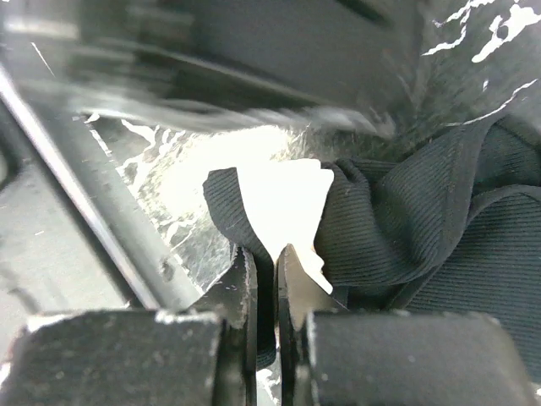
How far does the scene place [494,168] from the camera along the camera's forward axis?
0.147 meters

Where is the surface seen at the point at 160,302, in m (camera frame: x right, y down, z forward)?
(-0.069, 0.058, 0.200)

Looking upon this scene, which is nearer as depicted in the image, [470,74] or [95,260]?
[470,74]

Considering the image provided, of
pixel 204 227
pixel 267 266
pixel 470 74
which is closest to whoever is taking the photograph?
pixel 267 266

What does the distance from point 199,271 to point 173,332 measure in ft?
0.495

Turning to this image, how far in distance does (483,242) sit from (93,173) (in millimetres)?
215

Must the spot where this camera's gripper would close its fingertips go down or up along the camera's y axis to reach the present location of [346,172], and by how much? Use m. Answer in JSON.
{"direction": "up", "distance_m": 0.035}

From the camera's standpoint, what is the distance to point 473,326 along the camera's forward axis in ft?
0.109

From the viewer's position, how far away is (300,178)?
0.139 metres

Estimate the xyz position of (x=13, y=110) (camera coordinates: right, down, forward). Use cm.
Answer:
(-16.3, -6.0, 20.5)

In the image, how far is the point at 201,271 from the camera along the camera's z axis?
182 millimetres

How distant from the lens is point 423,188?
13.3 centimetres

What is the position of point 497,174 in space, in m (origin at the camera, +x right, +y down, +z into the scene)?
(0.100, -0.014, 0.146)

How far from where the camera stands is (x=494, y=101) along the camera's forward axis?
14.3cm

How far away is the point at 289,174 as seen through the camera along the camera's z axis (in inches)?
5.42

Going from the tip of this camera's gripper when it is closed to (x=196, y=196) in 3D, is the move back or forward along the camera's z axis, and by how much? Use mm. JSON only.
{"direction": "forward", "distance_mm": 29}

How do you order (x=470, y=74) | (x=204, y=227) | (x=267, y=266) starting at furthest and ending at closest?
(x=204, y=227), (x=470, y=74), (x=267, y=266)

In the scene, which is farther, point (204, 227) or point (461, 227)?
point (204, 227)

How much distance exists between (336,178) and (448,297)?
71 millimetres

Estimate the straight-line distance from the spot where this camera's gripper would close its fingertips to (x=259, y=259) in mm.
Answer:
27

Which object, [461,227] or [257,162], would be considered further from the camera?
[257,162]

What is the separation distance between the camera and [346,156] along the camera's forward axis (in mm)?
159

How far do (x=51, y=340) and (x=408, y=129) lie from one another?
15.4 cm

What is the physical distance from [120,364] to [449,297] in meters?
0.148

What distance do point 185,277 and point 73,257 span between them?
0.224ft

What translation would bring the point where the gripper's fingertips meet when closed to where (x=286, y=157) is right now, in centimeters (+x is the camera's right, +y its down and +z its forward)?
(0.8, -4.4, 1.6)

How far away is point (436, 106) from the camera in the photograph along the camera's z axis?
0.486 feet
